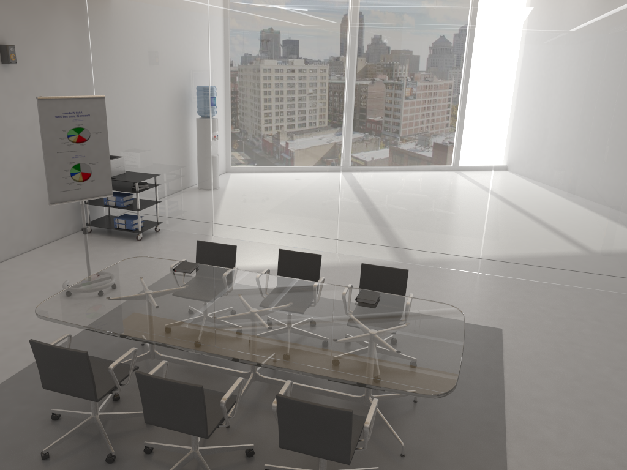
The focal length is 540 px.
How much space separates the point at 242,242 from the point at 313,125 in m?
1.96

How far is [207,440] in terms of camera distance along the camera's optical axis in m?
3.72

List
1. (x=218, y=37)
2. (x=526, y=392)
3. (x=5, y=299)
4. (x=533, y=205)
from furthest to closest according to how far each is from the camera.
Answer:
(x=218, y=37), (x=533, y=205), (x=5, y=299), (x=526, y=392)

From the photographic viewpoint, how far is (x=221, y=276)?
4.64m

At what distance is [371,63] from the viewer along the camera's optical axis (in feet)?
21.6

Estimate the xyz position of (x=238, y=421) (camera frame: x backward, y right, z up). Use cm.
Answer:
(-393, -54, -135)

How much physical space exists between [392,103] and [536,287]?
2.83 meters

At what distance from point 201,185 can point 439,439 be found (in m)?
5.15

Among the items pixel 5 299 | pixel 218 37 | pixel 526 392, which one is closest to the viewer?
pixel 526 392

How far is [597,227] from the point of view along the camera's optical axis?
6.35 meters

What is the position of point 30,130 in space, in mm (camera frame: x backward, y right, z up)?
(-6882, -3581, 1331)

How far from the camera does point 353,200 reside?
23.5 ft

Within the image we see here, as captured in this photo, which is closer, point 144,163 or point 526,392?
point 526,392

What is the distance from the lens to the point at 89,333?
508 centimetres

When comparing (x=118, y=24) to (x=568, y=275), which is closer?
(x=568, y=275)

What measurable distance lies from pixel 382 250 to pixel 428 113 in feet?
6.12

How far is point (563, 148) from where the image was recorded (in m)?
6.22

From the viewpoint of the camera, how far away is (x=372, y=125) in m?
6.80

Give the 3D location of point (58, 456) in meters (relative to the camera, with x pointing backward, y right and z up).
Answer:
(-3.53, -1.66, -1.44)

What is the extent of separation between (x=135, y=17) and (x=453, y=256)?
5313mm

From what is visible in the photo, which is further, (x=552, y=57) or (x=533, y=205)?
(x=533, y=205)

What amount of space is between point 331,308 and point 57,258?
438 cm

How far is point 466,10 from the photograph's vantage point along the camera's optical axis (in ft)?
20.1
